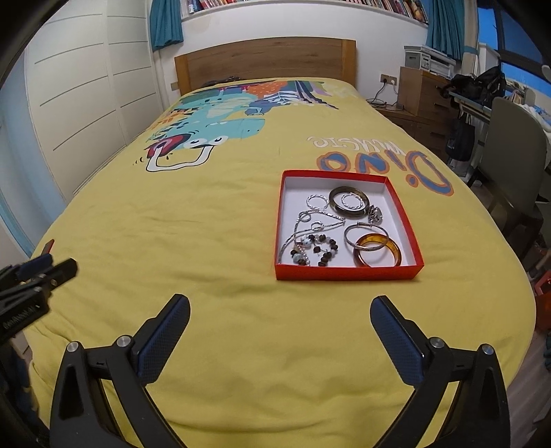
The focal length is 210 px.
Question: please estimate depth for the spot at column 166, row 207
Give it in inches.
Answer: It's about 15.7 in away.

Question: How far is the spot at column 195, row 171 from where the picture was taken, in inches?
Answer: 19.1 in, roughly.

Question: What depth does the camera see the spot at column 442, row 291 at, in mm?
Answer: Somewhere near 227 mm.

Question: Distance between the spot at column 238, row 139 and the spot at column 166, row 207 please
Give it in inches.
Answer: That's roughly 13.2 in.

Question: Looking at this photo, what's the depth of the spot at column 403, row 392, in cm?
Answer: It's about 15.0 cm away.

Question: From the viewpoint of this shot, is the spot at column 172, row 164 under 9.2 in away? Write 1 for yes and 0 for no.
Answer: 0

